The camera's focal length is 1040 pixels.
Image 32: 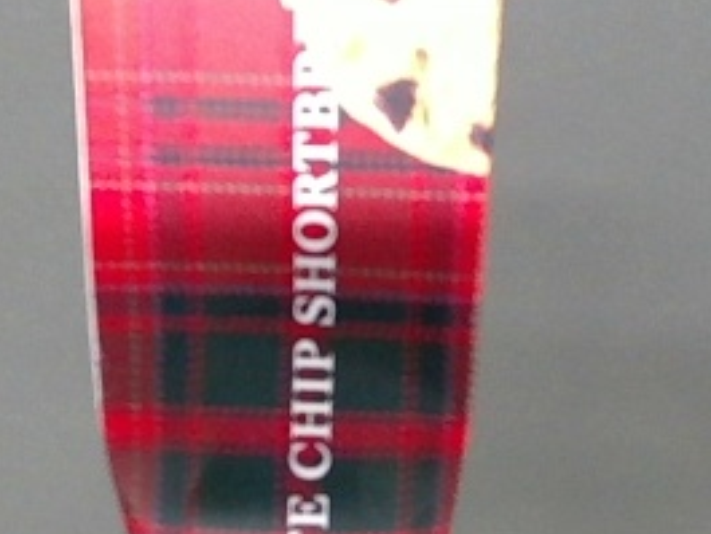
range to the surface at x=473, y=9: 102 mm
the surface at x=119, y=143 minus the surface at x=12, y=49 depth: -401 mm
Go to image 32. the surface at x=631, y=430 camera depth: 555 mm
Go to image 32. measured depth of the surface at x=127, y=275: 108 mm
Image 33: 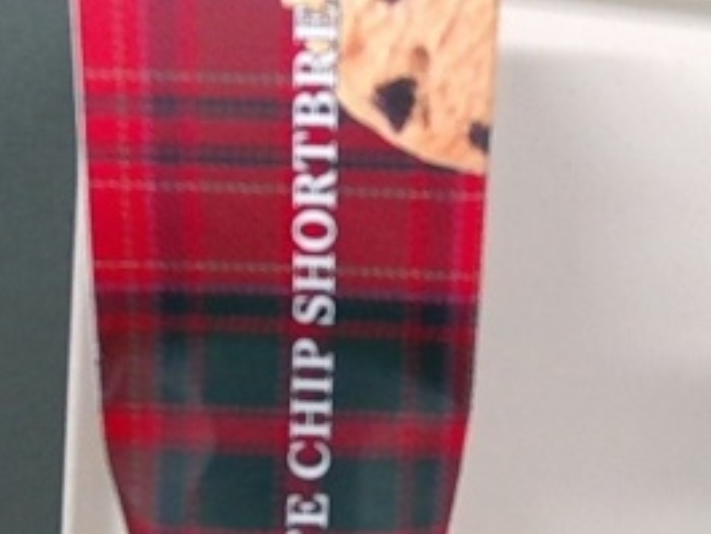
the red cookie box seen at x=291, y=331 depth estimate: 109 mm
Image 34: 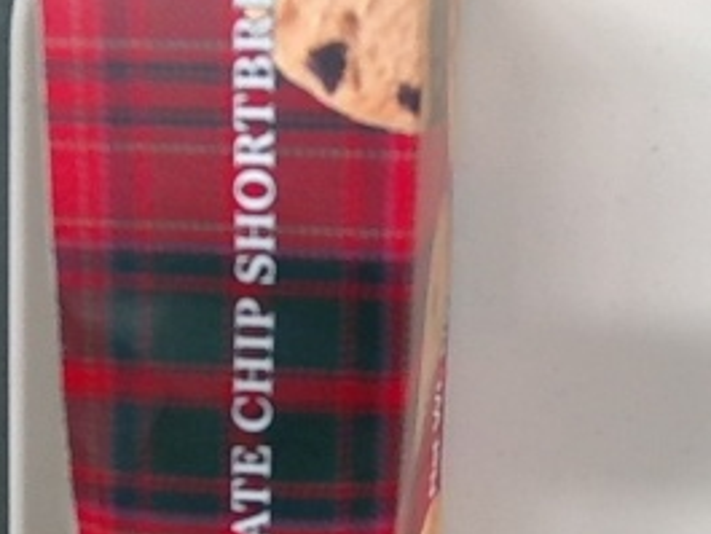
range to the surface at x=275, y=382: 110 mm
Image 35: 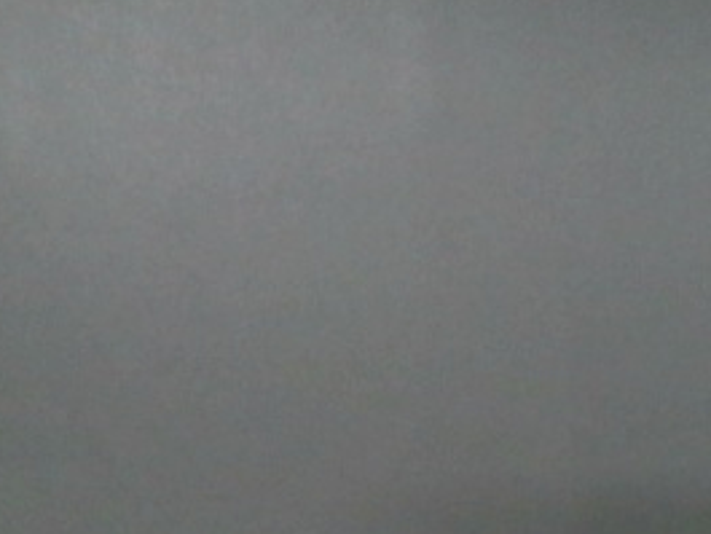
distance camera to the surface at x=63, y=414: 566 mm
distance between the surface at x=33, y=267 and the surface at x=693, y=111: 358 mm
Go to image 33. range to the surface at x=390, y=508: 115 mm
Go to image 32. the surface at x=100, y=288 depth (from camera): 108 mm
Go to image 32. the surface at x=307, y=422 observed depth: 111 mm
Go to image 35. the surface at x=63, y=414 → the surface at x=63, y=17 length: 212 mm
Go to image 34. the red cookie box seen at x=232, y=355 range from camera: 110 mm
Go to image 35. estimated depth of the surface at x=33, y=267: 565 mm
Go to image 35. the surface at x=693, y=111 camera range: 540 mm
